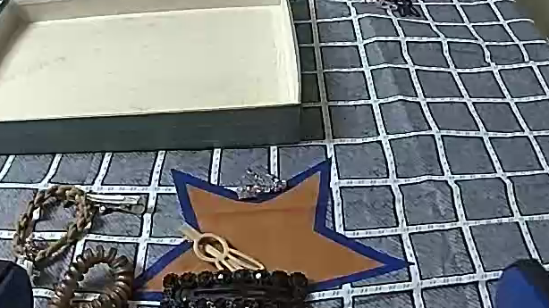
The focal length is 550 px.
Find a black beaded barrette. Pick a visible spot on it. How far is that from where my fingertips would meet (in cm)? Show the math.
Where the fingertips would meet: pixel (266, 261), depth ≈ 12.9 cm
Black beaded barrette: pixel (214, 291), depth ≈ 28.7 cm
Ahead = object depth - fingertip depth = 28.7 - 12.9 = 15.8 cm
Right of the fingertips ≈ -2.7 cm
Down from the fingertips ≈ 6.2 cm
Distance = sqrt(ahead^2 + right^2 + down^2) = sqrt(15.8^2 + (-2.7)^2 + 6.2^2) = 17.2 cm
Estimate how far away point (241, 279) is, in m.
0.291
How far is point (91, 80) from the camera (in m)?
0.450
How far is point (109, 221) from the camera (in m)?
0.333
